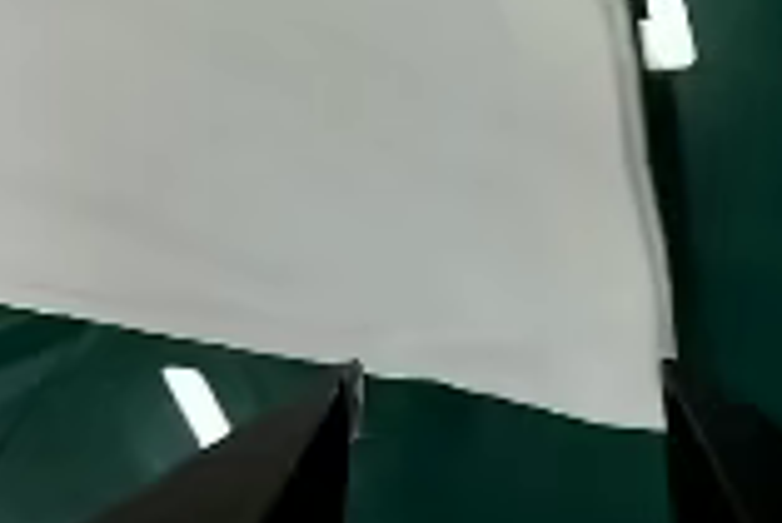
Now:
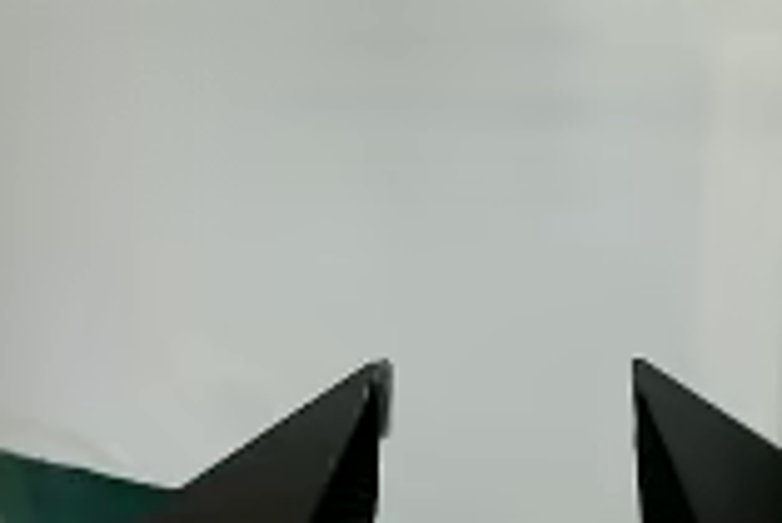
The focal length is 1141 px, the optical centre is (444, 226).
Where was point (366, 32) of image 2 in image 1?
out of view
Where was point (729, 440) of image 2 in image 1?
on the gripper
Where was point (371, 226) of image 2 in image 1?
out of view
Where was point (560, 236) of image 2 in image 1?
out of view
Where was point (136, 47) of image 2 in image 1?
out of view
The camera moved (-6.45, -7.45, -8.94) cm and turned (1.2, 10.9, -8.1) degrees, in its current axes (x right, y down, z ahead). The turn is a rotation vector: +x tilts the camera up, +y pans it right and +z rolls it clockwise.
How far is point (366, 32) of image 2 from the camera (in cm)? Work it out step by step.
Same point in image 1: out of view, so can't triangulate
Estimated depth ≈ 29.3 cm
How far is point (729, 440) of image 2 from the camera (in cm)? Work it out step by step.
Same point in image 1: it moves with the camera, so can't triangulate
Estimated depth ≈ 13.4 cm
